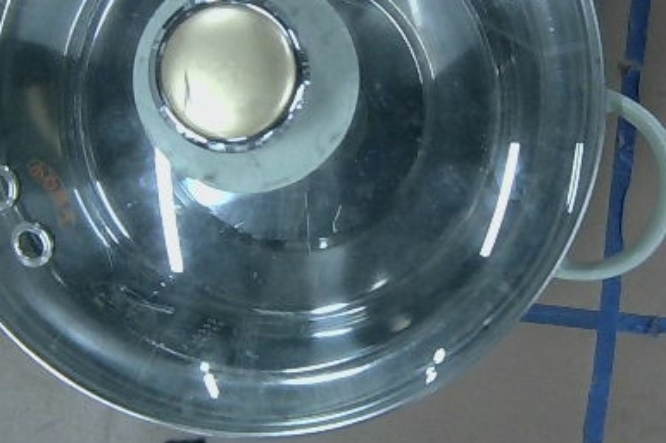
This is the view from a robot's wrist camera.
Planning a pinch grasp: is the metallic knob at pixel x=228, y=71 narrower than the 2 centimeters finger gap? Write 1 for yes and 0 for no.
0

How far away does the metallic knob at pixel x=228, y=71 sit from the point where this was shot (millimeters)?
about 219 millimeters

